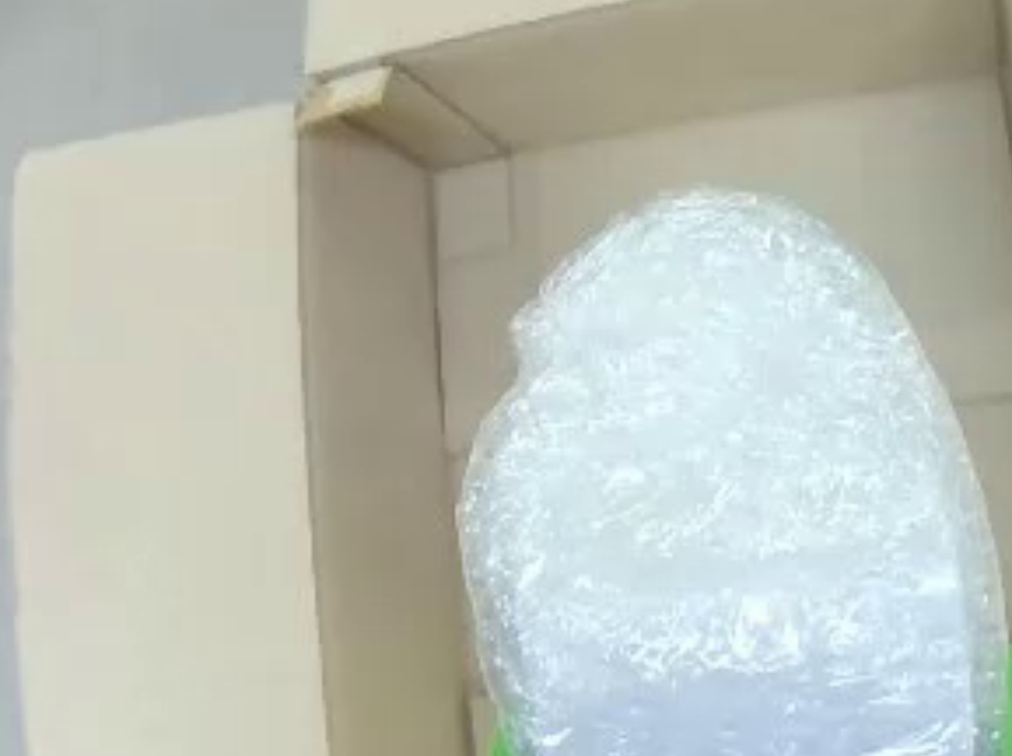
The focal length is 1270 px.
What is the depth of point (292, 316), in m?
0.423
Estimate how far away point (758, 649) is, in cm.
12.0
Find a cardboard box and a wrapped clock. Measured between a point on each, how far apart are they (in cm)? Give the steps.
Cardboard box: pixel (369, 404), depth ≈ 46.2 cm
Wrapped clock: pixel (744, 572), depth ≈ 12.1 cm
Offset across the image ≈ 12.3 cm
Depth offset = 46.2 − 12.1 = 34.1 cm
Distance = √(offset across the image² + depth offset²) = √(12.3² + 34.1²) = 36.3 cm
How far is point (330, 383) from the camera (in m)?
0.436
